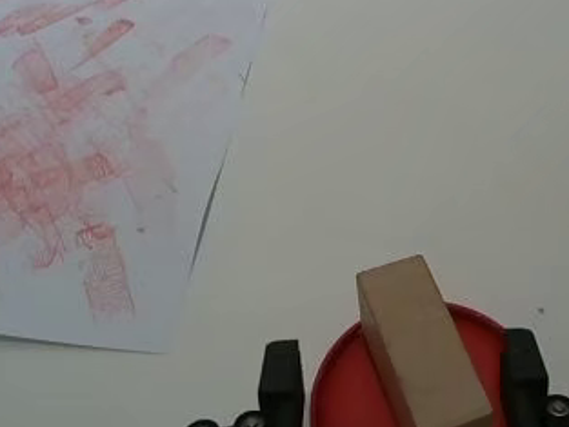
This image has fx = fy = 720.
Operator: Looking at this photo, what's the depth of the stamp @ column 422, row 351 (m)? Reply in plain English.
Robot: From the lens, the stamp @ column 422, row 351 is about 0.166 m away.
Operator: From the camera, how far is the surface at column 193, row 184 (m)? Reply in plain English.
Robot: The z-distance from the camera to the surface at column 193, row 184 is 0.257 m.
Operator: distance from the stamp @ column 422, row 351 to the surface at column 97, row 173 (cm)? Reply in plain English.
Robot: Measured point to point, the stamp @ column 422, row 351 and the surface at column 97, row 173 are 14.6 cm apart.
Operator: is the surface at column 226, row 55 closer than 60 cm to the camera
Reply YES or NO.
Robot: YES
